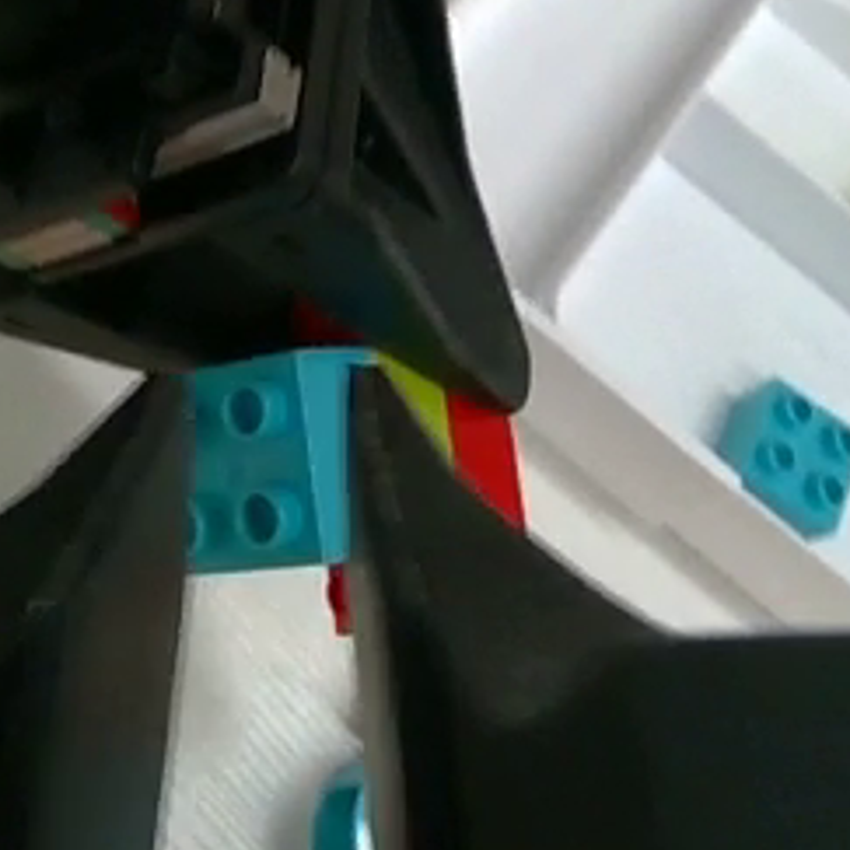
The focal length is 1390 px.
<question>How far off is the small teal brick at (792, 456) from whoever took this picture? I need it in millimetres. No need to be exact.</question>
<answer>It's 367 millimeters away.</answer>
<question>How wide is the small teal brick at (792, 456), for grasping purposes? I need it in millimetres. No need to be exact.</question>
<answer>37 millimeters wide.</answer>
